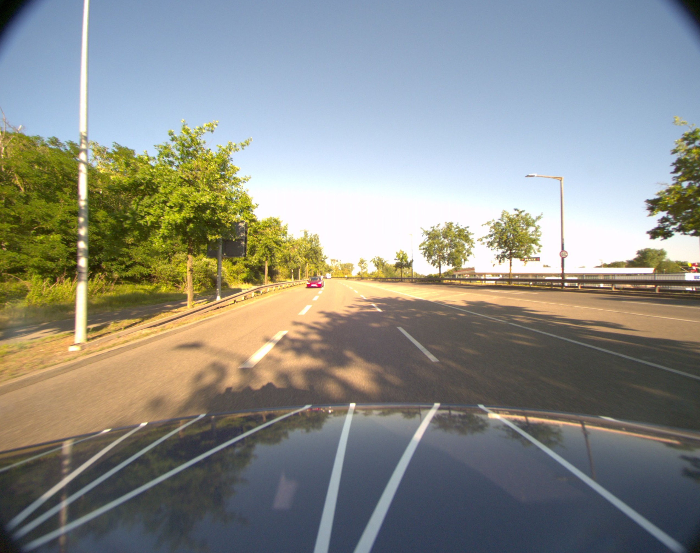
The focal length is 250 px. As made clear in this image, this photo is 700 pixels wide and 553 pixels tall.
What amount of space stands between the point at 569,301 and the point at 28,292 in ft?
86.3

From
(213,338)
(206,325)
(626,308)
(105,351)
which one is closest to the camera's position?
(105,351)

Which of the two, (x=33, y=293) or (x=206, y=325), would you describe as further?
(x=33, y=293)

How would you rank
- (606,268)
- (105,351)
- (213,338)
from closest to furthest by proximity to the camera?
(105,351), (213,338), (606,268)

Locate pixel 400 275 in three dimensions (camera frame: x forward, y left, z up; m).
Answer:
(56.62, -11.61, 0.17)

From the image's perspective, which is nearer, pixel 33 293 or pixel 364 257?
pixel 33 293

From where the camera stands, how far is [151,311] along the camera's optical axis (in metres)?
11.4

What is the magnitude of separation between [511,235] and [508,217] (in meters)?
1.92

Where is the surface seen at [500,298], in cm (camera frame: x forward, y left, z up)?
(1489, -910, -129)

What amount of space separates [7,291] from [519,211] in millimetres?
33132

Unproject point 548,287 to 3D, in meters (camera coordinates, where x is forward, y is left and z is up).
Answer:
(20.71, -16.69, -0.92)

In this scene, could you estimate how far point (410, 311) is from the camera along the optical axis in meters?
10.8

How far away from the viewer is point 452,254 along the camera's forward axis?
33.3m

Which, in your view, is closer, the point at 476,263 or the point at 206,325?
the point at 206,325

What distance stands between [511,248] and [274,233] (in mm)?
21636

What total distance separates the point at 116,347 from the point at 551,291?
2399cm

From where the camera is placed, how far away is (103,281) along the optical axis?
16533 millimetres

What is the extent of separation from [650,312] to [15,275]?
29263mm

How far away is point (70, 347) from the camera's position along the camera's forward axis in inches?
227

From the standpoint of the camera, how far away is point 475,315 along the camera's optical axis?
936 centimetres

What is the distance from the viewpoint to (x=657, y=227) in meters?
13.1

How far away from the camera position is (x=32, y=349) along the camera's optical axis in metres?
5.80

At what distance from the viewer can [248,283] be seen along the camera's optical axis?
106 feet
